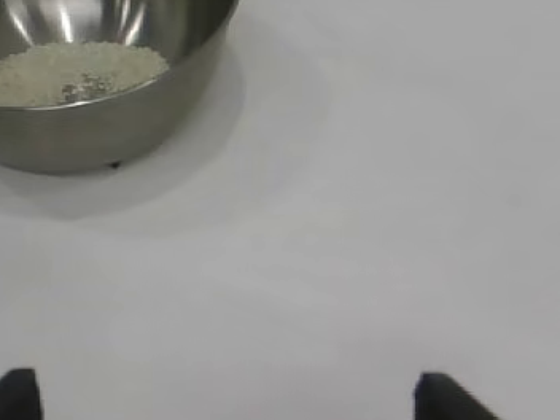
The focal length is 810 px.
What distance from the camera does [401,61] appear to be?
0.55m

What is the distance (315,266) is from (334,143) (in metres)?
0.10

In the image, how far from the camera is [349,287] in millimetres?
420

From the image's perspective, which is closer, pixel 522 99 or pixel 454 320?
pixel 454 320

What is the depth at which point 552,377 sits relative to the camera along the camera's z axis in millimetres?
387

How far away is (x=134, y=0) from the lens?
0.55 metres

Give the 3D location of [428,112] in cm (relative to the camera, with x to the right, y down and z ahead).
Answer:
(9.1, -6.0, 51.1)

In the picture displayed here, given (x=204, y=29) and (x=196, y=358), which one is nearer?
(x=196, y=358)

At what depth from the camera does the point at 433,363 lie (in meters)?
0.39

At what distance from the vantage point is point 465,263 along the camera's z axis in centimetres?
43.1

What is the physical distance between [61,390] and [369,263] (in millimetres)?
169

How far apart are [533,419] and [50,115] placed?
0.27 meters

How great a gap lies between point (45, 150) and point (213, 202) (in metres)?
0.10

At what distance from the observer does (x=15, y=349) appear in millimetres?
393

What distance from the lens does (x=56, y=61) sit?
53.6 cm

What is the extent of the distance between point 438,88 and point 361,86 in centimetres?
4.8

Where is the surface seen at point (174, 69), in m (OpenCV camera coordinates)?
(-0.054, -0.072, 0.414)

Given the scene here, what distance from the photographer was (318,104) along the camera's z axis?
517mm

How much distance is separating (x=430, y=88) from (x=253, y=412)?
0.25m

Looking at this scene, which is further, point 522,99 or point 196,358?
point 522,99

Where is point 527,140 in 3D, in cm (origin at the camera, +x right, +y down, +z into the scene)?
(14.5, -4.1, 49.4)
